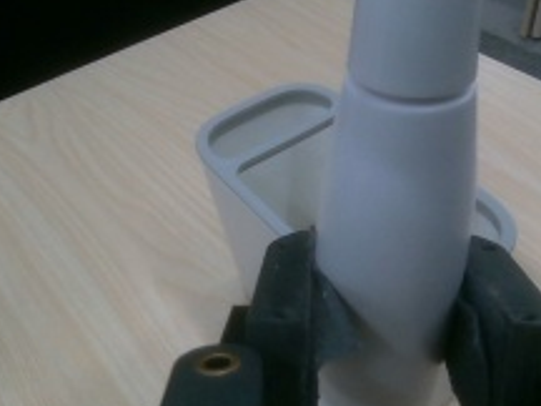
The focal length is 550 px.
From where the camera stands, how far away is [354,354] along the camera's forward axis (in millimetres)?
92

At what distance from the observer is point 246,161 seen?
0.816ft

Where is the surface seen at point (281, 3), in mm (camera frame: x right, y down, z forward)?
(15, -215, 607)

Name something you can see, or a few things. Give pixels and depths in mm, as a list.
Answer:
- handle (401, 189): 76 mm
- open-topped box (261, 144): 256 mm

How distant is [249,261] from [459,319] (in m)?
0.20

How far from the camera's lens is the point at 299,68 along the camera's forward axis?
20.10 inches

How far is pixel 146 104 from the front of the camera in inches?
19.64

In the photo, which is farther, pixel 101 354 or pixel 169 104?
pixel 169 104

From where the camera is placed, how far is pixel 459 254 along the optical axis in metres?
0.08

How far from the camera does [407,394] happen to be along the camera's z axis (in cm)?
9.7

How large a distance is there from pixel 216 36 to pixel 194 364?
53.6 centimetres

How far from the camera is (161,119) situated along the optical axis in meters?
0.48

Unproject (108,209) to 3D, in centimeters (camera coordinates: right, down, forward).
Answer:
(-11.4, 0.5, 40.7)

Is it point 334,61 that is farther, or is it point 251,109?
point 334,61

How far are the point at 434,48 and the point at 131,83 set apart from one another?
0.49 meters

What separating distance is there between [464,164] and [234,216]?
0.19m

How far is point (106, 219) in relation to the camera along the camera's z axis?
401 mm

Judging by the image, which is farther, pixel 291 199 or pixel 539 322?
pixel 291 199
